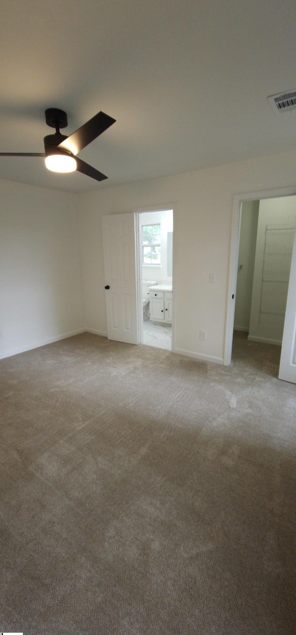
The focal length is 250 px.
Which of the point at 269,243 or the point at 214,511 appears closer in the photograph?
the point at 214,511

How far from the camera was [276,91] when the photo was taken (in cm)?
160

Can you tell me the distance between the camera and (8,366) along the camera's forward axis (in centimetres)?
348

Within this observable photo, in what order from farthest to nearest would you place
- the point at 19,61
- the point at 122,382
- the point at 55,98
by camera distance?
the point at 122,382 > the point at 55,98 > the point at 19,61

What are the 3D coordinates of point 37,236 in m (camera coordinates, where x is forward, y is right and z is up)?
(3.95, -1.72, 1.26)

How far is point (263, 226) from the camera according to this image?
3.97 metres

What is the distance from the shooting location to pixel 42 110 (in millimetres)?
1776

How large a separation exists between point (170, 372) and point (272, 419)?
1262 mm

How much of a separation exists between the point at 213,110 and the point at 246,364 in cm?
279

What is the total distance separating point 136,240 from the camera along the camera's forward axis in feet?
12.5

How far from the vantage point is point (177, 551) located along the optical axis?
1.32m

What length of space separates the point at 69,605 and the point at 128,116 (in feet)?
9.37

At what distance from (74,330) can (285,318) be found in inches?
140

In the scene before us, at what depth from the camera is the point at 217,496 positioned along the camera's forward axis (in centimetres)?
161

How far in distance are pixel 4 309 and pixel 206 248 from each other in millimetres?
2972

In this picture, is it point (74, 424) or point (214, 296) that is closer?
point (74, 424)

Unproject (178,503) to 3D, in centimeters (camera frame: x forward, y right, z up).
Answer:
(157, 19, -115)

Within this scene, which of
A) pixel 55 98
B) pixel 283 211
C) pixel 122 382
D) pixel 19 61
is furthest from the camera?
pixel 283 211

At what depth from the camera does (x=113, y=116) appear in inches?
74.8

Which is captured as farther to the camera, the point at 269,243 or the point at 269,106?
the point at 269,243

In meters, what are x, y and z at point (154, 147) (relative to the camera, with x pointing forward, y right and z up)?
(2.40, 0.06, 1.60)

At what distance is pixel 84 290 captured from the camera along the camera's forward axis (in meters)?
4.86

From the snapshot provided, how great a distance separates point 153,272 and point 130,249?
1.89 m
